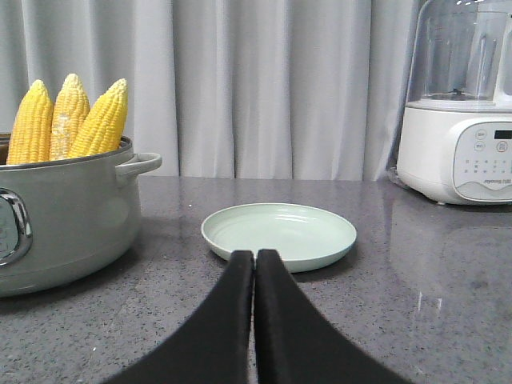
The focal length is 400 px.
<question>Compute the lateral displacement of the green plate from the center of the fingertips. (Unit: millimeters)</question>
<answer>right by 36 millimeters</answer>
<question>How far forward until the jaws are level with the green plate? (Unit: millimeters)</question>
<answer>~395 millimeters</answer>
